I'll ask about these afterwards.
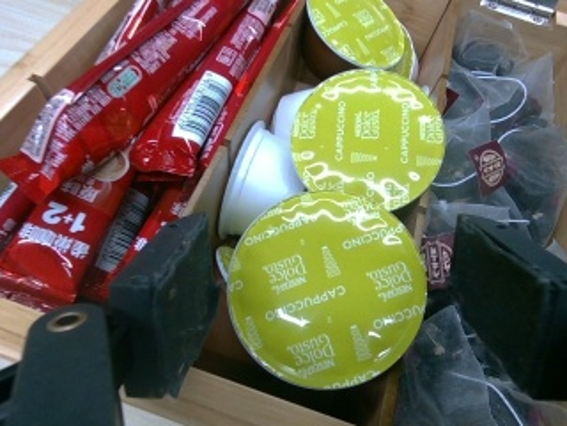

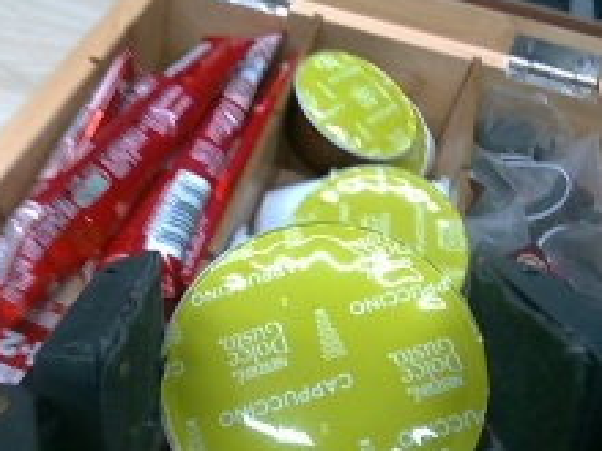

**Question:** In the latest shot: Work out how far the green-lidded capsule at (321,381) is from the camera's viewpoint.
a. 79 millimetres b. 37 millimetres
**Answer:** a. 79 millimetres

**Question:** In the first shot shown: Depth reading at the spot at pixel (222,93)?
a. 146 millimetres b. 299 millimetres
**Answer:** a. 146 millimetres

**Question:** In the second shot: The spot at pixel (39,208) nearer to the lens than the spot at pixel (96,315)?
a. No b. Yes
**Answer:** a. No

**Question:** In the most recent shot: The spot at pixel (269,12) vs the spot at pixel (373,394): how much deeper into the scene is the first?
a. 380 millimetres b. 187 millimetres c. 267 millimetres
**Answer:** b. 187 millimetres

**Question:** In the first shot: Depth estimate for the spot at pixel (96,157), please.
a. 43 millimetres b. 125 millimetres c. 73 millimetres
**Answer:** b. 125 millimetres

